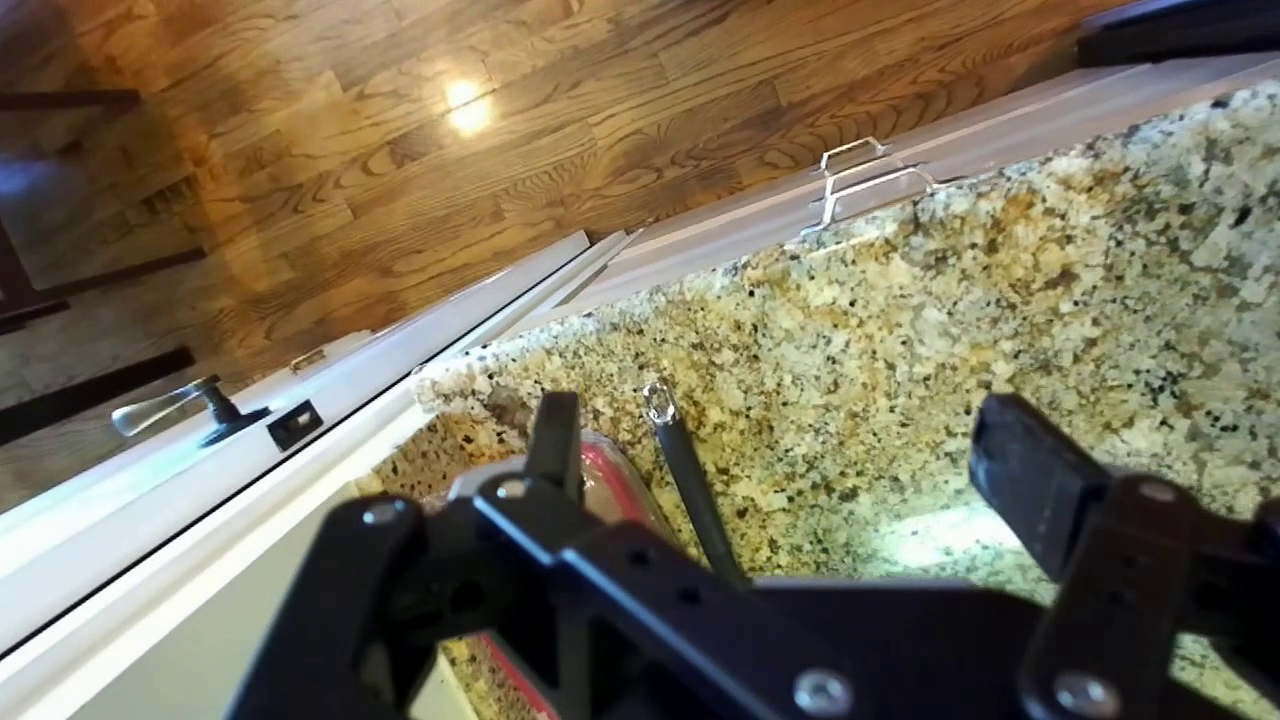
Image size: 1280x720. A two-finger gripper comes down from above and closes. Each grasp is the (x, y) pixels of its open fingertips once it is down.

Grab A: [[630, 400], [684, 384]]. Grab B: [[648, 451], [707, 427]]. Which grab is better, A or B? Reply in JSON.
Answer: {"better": "B", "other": "off_balance"}

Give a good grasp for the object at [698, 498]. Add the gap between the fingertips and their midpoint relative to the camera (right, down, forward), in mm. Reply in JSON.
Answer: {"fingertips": [[668, 487], [720, 472]], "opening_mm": 43, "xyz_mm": [37, 89, 553]}

